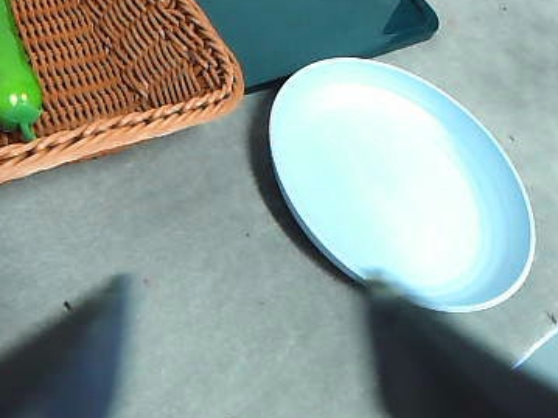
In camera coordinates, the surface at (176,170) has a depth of 41.6 centimetres.
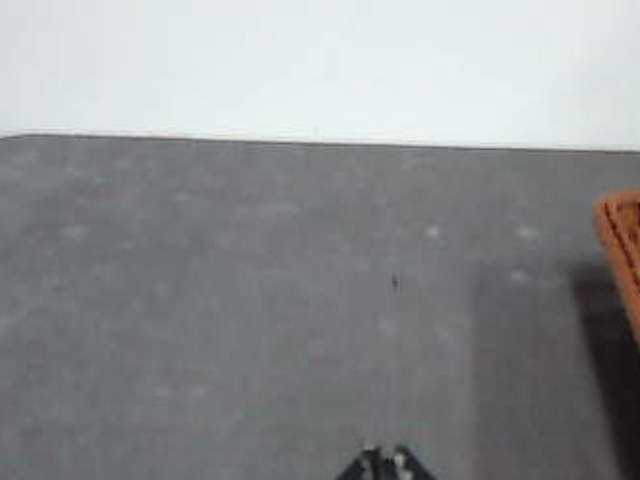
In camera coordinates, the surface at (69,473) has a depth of 35.2 centimetres.
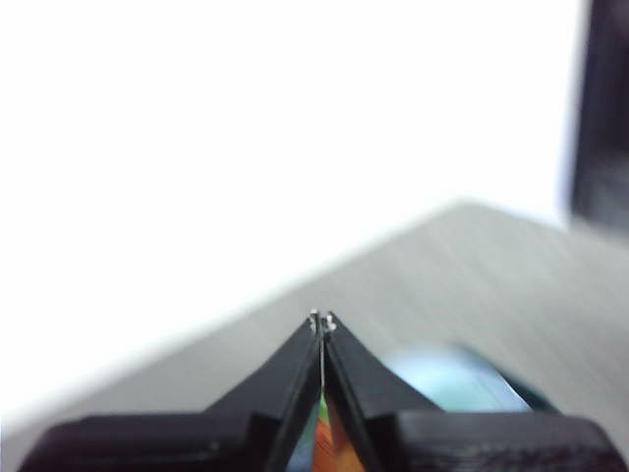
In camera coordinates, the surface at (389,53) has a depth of 78.9 centimetres.
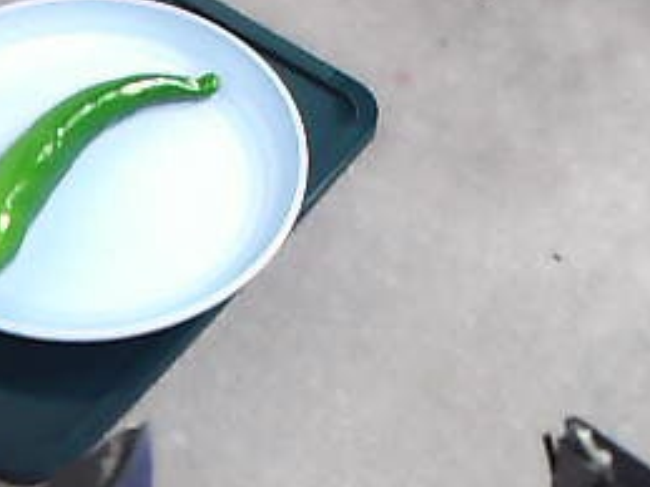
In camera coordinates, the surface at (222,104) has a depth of 57.8 centimetres.
